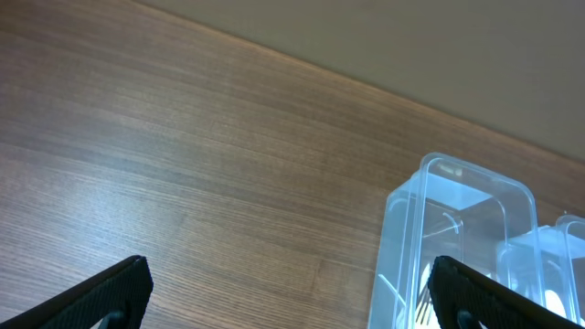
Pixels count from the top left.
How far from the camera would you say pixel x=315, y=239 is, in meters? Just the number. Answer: 0.36
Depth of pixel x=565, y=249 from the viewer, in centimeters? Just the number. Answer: 31
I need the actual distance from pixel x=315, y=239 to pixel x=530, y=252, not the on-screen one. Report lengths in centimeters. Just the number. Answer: 23
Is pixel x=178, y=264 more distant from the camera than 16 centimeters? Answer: yes
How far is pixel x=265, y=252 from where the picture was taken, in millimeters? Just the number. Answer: 339
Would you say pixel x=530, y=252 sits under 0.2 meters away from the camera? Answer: no
